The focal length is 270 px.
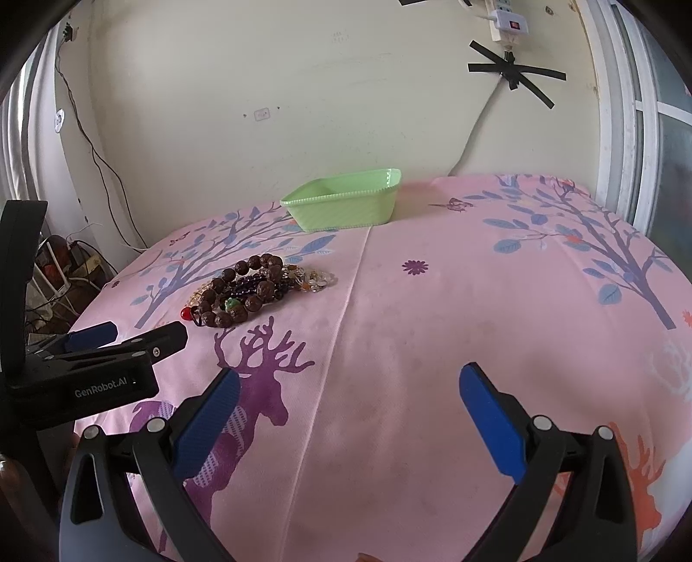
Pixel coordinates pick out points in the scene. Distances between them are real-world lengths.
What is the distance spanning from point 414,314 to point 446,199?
295mm

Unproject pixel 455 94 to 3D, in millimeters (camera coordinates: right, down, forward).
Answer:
(200, -373, 356)

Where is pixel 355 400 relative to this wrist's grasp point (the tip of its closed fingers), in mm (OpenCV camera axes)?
(4, 29, 26)

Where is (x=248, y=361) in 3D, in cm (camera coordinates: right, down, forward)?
(-7.9, 5.3, 19.7)

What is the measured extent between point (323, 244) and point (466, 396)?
27.3 centimetres

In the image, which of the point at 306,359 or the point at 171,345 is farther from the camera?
the point at 306,359

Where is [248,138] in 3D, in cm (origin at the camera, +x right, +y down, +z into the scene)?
(-20.9, -33.2, 46.5)

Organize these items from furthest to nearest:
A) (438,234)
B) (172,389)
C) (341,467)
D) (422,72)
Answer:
(422,72)
(438,234)
(172,389)
(341,467)

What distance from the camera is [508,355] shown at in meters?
0.15

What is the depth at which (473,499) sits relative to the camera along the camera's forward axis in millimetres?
91

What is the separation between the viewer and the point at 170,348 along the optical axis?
0.13m

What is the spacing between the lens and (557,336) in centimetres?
14.9

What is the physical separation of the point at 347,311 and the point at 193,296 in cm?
20.7

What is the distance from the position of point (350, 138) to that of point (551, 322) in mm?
460

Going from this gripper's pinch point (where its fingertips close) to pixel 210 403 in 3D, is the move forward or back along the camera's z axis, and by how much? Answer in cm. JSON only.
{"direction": "back", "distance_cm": 5.1}

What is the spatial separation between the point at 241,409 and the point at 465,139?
21.41 inches

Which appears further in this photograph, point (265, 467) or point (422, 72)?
point (422, 72)

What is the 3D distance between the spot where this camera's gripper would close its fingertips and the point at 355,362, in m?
0.05

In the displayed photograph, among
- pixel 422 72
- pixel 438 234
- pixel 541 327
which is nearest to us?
pixel 541 327

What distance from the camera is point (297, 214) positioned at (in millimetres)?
355

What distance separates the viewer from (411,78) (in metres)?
0.35

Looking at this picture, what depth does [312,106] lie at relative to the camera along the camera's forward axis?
41.4cm

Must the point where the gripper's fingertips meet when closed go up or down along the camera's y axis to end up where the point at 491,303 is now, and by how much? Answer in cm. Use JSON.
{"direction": "up", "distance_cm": 3.0}

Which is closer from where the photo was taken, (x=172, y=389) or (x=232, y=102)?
(x=172, y=389)

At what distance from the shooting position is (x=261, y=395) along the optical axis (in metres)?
0.17

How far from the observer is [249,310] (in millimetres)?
237

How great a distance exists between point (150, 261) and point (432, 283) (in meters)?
0.57
